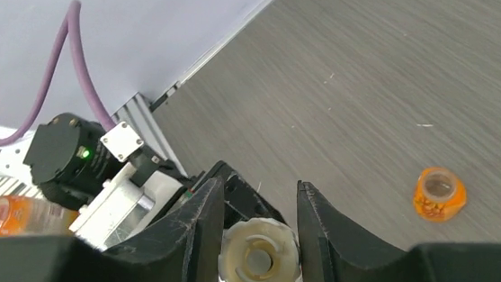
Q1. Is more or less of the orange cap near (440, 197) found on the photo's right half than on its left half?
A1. more

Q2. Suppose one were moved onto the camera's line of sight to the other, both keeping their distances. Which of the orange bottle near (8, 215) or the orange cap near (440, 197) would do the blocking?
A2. the orange cap

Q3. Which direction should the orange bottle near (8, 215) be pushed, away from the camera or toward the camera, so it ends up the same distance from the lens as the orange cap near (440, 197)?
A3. toward the camera

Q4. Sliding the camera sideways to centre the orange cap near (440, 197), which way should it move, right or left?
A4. right

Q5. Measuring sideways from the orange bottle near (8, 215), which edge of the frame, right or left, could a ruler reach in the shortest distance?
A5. left

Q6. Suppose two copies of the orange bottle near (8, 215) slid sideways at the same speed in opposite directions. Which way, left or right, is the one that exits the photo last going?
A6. right

